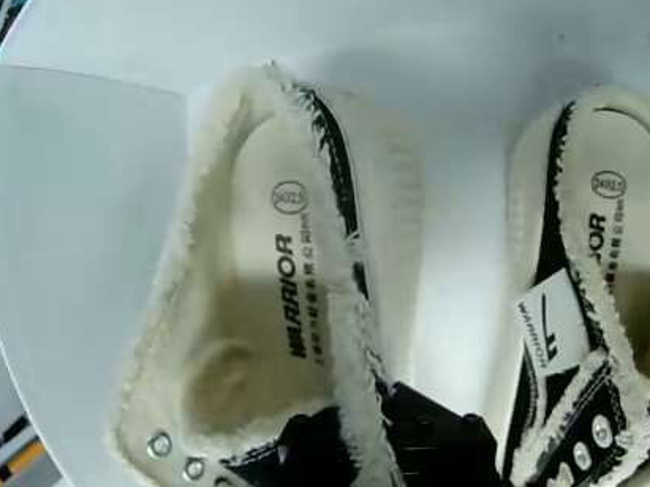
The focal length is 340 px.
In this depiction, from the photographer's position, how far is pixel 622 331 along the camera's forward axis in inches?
2.54

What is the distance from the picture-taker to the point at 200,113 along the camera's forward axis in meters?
0.190

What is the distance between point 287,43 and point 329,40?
0.023 m

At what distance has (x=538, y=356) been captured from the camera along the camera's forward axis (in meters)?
0.106

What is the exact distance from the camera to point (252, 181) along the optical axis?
0.386ft

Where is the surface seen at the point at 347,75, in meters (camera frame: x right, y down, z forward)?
(0.008, -0.087, 0.157)

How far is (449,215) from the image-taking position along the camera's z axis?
15.1 centimetres

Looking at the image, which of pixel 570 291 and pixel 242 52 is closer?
pixel 570 291

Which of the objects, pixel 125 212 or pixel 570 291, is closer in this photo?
pixel 570 291

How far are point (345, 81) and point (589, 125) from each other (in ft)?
0.384

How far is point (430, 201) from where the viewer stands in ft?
0.500

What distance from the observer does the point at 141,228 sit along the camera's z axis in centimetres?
15.6

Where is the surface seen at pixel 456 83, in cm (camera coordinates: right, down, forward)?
(6.0, -8.0, 14.0)

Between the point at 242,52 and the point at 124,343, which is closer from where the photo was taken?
the point at 124,343

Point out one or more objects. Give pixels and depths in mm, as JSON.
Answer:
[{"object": "white shoebox", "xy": [391, 7], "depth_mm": 127}, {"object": "held shoe", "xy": [264, 323], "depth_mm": 121}]

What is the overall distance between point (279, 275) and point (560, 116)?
0.417 ft

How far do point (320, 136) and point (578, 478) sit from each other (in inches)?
5.96

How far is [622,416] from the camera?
2.14 inches
